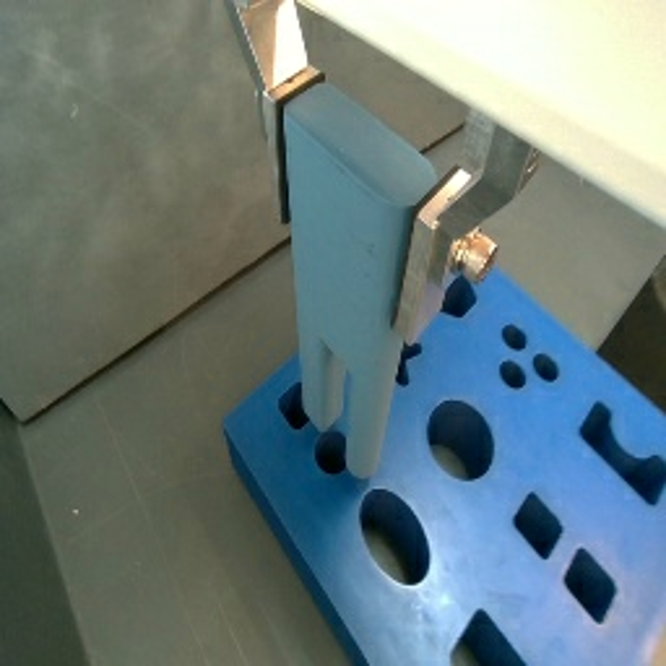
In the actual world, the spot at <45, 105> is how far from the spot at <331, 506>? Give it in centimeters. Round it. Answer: Approx. 30 cm
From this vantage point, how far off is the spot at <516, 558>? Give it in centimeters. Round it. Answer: Approx. 23 cm
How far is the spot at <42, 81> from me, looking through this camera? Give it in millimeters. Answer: Approx. 297 mm
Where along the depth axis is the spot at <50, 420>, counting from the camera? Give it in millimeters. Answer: Approx. 311 mm
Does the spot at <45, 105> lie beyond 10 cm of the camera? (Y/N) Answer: Y
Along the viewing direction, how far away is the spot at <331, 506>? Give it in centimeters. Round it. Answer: Approx. 24 cm
